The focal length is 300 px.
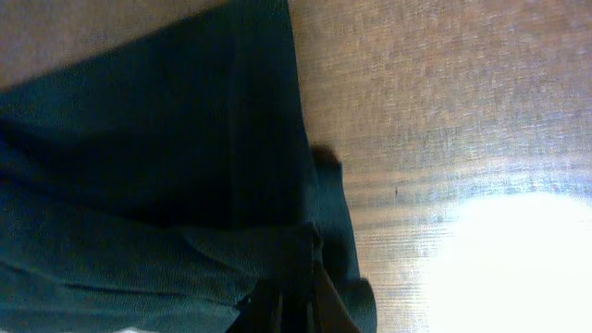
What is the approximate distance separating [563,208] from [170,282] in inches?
7.16

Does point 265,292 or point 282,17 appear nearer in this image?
point 265,292

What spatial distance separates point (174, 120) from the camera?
5.92 inches

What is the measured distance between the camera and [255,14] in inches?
5.18

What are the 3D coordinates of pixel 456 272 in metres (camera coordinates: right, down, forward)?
(0.073, 0.048, 0.134)

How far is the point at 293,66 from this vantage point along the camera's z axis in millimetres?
133

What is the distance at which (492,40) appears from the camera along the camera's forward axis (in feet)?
0.375

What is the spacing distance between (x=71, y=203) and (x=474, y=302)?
0.725 ft

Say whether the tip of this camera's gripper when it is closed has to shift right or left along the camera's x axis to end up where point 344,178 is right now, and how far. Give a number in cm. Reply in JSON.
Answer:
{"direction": "right", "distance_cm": 2.4}

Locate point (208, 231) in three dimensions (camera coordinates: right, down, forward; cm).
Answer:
(-4.4, 3.4, 15.4)

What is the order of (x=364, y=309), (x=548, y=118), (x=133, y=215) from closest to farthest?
(x=548, y=118), (x=364, y=309), (x=133, y=215)

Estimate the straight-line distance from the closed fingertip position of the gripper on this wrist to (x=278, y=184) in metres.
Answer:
0.053

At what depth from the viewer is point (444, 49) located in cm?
11.9

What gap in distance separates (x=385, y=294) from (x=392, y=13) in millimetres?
126

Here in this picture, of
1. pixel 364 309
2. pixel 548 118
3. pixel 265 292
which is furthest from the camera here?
pixel 364 309

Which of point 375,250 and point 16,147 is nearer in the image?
point 375,250

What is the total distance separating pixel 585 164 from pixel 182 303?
195mm

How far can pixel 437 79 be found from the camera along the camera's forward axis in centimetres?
12.1

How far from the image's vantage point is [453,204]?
0.423ft

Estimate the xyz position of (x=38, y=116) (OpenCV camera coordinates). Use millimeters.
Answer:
(-145, -28, 169)

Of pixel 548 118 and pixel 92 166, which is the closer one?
pixel 548 118

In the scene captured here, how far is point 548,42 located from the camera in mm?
110

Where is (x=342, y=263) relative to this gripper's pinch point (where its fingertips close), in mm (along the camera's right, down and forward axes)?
(24, 12, 48)

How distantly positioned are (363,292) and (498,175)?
8.0 centimetres

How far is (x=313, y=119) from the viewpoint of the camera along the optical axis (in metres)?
0.136

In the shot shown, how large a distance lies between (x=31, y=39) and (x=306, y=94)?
0.159 m

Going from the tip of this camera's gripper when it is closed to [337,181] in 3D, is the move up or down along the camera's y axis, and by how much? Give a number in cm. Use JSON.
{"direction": "up", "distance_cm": 2.7}
